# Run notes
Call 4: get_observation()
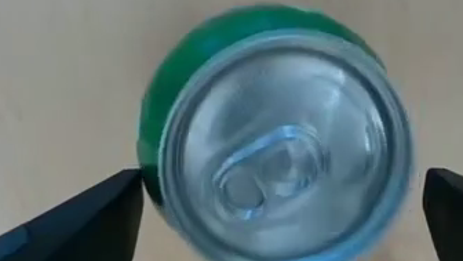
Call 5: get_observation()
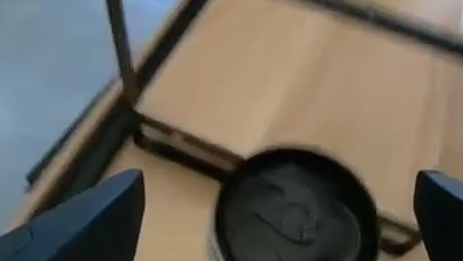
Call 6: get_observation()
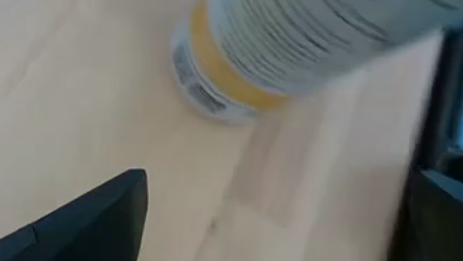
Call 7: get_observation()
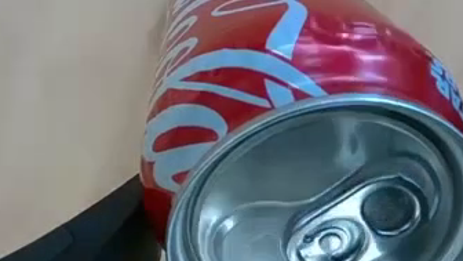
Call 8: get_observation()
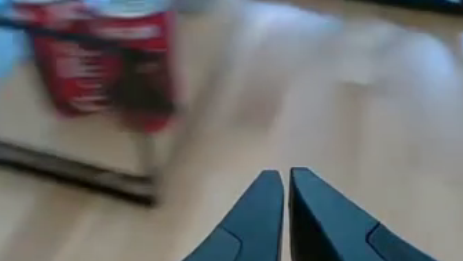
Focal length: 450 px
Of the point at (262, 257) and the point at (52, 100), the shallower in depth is the point at (262, 257).
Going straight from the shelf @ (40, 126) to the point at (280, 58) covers 28.8 centimeters.
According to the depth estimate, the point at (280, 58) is 55.3 centimeters from the camera.
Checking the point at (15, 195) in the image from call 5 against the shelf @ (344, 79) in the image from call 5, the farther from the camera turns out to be the point at (15, 195) in the image from call 5.
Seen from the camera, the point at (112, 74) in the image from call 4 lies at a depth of 21.3 centimeters.
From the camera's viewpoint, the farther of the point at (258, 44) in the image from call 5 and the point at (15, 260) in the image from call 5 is the point at (258, 44) in the image from call 5.
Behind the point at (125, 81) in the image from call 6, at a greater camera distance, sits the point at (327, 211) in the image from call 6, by 3.1 centimeters.
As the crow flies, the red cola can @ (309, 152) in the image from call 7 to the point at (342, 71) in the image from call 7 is 1.4 centimeters.
